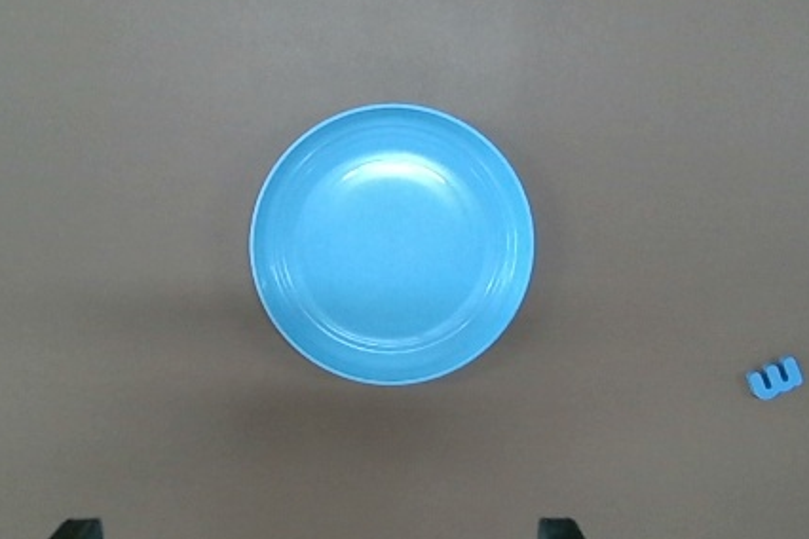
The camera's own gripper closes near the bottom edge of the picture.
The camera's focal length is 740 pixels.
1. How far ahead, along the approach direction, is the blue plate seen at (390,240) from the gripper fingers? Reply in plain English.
The along-axis distance from the fingertips to the blue plate seen at (390,240) works out to 370 millimetres.
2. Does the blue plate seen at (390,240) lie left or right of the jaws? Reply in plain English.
To bring the tool in line with the blue plate seen at (390,240), nudge it right.
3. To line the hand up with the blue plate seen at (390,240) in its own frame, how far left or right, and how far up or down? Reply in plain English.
To line the gripper up with the blue plate seen at (390,240) in its own frame, it should move 25 millimetres to the right and 42 millimetres up.
